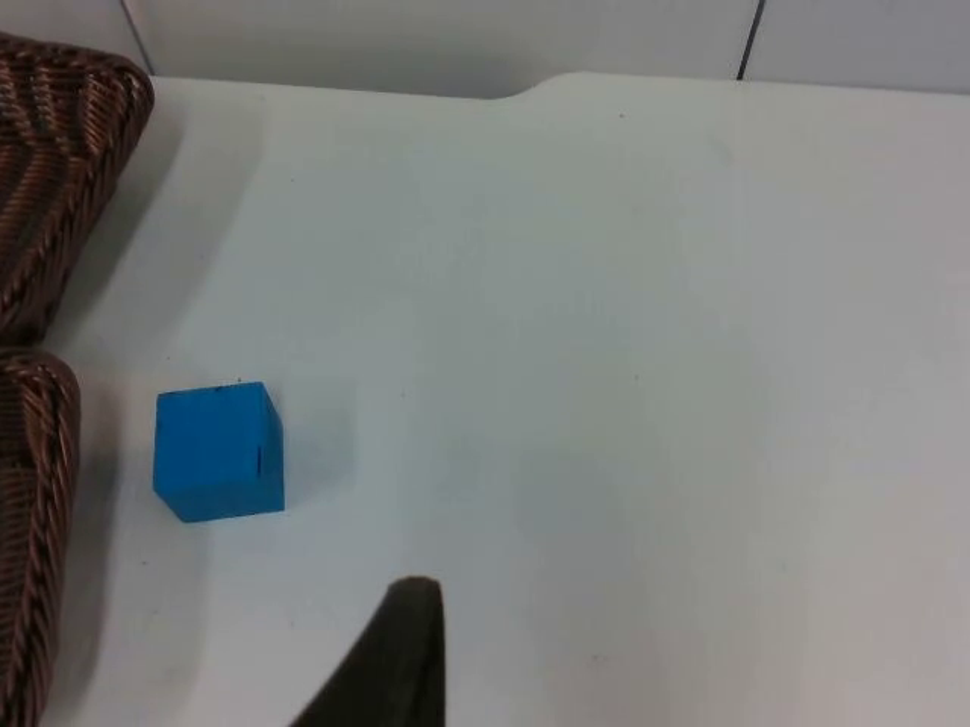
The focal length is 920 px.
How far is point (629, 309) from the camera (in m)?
0.525
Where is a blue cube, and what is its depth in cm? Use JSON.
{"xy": [220, 432], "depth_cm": 43.6}
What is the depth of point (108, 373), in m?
0.512
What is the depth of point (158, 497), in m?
0.476
